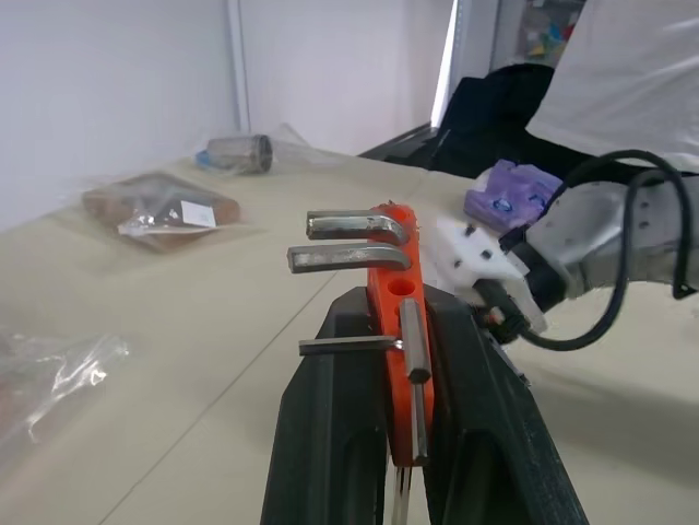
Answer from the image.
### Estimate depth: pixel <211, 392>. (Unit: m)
Pixel <211, 392> is at a depth of 0.317 metres.

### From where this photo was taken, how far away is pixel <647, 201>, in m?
The z-distance from the camera to pixel <647, 201> is 0.242 metres.

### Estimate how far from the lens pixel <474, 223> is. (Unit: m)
The distance from the camera to pixel <474, 223> is 0.584 metres.

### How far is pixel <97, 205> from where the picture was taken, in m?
The camera sees pixel <97, 205> at a depth of 0.513 metres.

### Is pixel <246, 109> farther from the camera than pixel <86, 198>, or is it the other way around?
Comparing how far pixel <246, 109> and pixel <86, 198> are from the camera, the farther is pixel <246, 109>.

